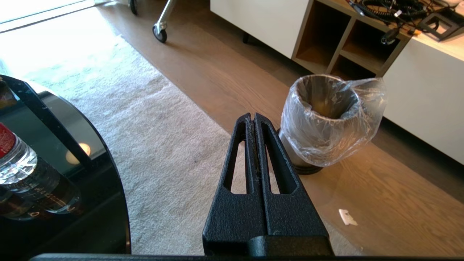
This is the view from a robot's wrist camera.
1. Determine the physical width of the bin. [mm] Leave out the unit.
277
